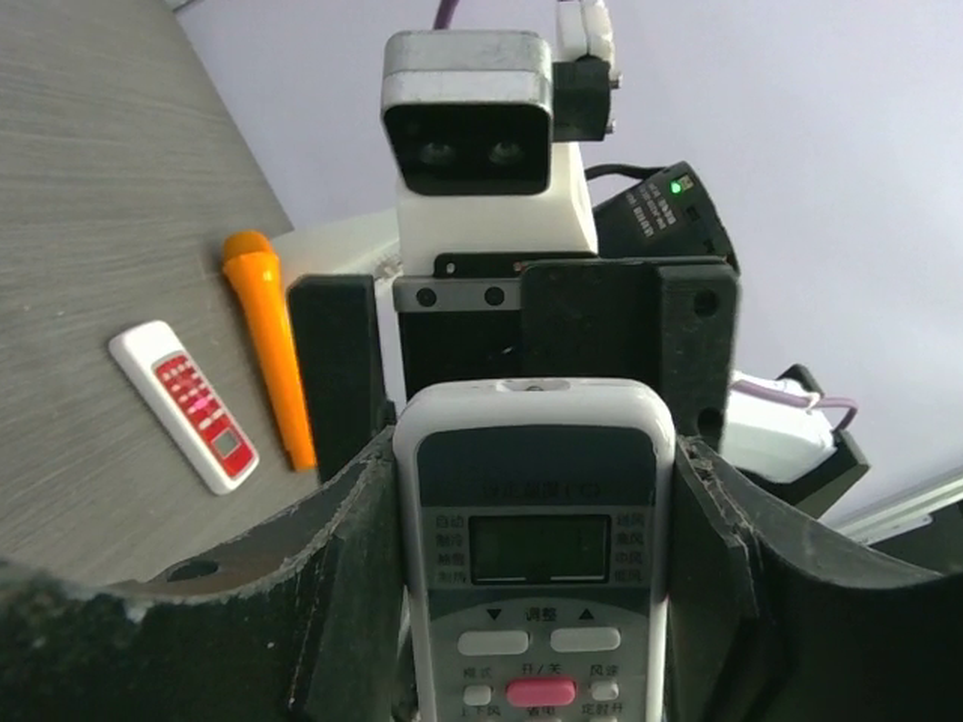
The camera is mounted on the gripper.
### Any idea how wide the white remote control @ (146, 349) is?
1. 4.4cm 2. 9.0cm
1

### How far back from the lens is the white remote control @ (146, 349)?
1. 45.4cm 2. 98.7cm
1

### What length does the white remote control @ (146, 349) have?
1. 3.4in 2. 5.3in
2

